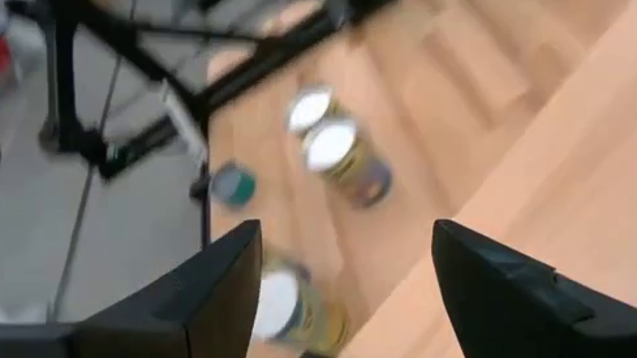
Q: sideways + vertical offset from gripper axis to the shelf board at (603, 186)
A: You'd move 15.8 cm right and 4.3 cm down.
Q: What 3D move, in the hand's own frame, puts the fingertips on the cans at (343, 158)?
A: Go 2.0 cm right, 9.3 cm down and 31.3 cm forward.
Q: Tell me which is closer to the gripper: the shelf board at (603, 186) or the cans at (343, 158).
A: My pick is the shelf board.
